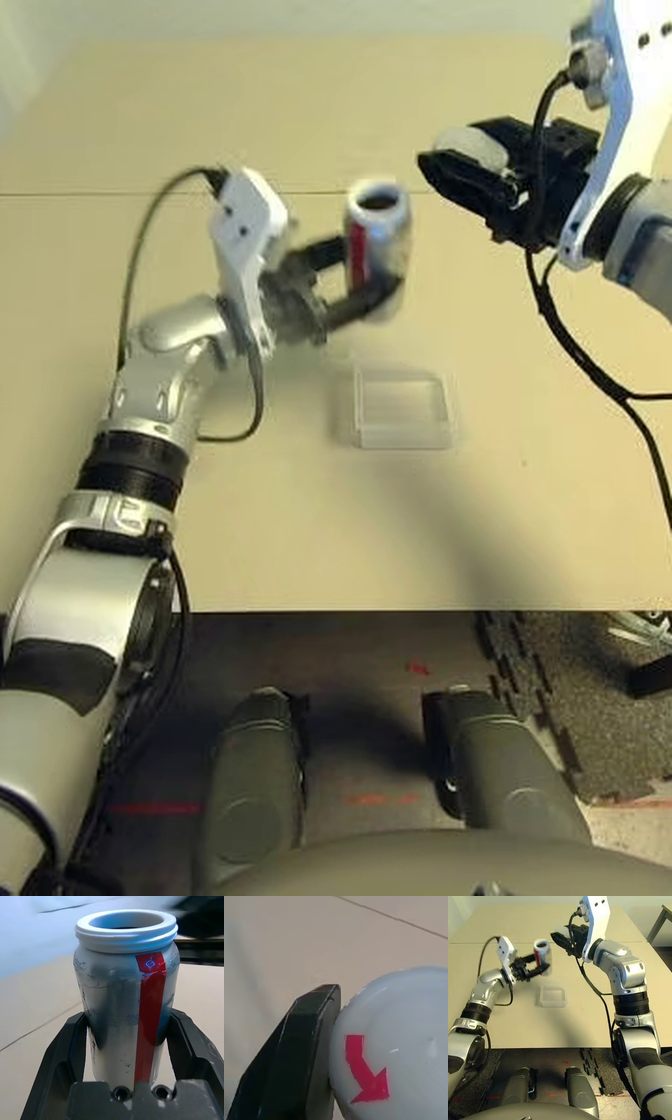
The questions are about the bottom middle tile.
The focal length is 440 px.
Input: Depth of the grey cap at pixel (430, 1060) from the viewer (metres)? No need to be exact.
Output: Roughly 0.10 m.
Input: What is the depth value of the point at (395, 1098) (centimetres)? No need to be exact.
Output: Roughly 9 cm.
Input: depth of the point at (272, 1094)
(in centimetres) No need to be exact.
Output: About 8 cm from the camera.
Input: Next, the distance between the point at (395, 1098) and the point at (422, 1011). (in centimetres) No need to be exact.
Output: Roughly 2 cm in a straight line.
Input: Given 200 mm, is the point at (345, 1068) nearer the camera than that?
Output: yes
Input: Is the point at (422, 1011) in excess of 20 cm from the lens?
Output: no
